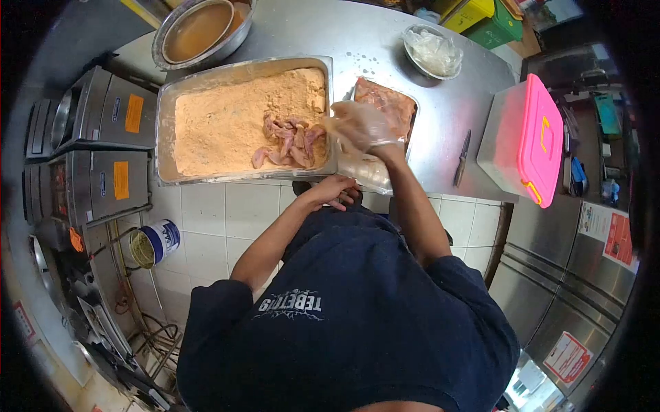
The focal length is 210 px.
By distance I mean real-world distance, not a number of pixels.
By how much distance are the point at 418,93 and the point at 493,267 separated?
5.708ft

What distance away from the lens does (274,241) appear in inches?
16.56

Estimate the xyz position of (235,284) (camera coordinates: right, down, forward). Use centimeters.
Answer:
(-15.9, 14.0, 34.7)

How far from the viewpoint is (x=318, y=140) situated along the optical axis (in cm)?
55.4

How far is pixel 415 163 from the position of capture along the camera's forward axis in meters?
0.629

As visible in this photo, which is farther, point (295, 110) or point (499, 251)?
point (499, 251)

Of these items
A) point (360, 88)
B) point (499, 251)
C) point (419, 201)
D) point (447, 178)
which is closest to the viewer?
point (419, 201)

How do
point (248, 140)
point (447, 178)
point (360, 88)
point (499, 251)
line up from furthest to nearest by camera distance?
point (499, 251) → point (447, 178) → point (248, 140) → point (360, 88)

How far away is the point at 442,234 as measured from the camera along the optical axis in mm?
349

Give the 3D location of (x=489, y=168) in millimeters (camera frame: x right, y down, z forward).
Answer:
(596, -138, 572)

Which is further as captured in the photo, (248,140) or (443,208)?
(443,208)

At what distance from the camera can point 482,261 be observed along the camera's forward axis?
1.545m

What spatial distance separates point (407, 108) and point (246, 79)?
47.4 cm

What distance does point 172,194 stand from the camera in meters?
1.346

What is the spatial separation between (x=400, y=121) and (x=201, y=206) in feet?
4.655

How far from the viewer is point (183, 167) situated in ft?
1.840

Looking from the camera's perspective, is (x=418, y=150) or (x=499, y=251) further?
(x=499, y=251)

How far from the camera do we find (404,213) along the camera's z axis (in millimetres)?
344

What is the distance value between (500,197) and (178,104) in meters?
1.231

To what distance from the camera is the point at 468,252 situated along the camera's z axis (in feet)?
5.007

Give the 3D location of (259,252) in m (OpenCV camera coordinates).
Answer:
(-0.126, 0.090, 0.410)

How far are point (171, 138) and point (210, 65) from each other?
0.937 feet

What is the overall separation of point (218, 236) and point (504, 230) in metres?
2.382
